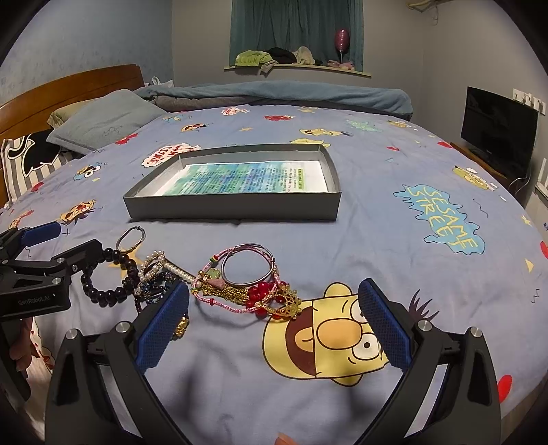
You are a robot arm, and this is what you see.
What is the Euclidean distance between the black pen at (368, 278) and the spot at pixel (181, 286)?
I can't see the black pen here.
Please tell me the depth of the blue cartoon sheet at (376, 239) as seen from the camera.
20.7 cm
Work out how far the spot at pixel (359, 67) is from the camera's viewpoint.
168.6 cm
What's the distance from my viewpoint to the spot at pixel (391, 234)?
21.5 cm
